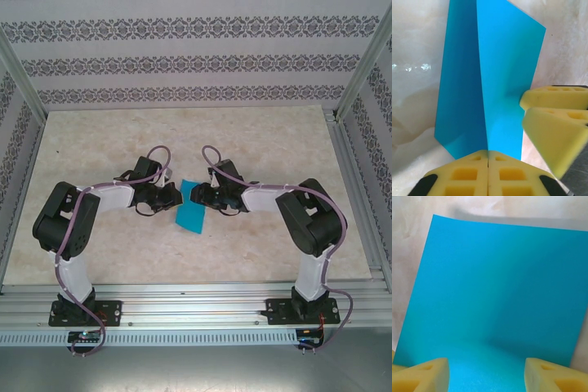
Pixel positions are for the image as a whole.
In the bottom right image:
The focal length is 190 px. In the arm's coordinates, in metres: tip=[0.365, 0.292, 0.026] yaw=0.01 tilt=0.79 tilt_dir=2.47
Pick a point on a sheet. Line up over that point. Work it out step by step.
Sheet: at (505, 288)
Spot straight below the gripper: (495, 363)
Error right in the picture ~ 0.006 m
Error up in the picture ~ 0.039 m
Picture right, in the arm's axes = (cos(yaw), sin(yaw)) = (cos(0.01), sin(0.01)) = (1.000, 0.010)
Picture up, in the arm's axes = (-sin(yaw), cos(yaw)) = (-0.010, 1.000)
Move = error right * picture right + error up * picture up = 0.006 * (1.000, 0.010) + 0.039 * (-0.010, 1.000) = (0.006, 0.039) m
New position = tip + move = (0.365, 0.292) + (0.006, 0.039) = (0.371, 0.331) m
Distance to move = sqrt(0.006**2 + 0.039**2) = 0.039 m
Lined up to begin with (within 0.02 m)? 0.039 >= 0.02, so no
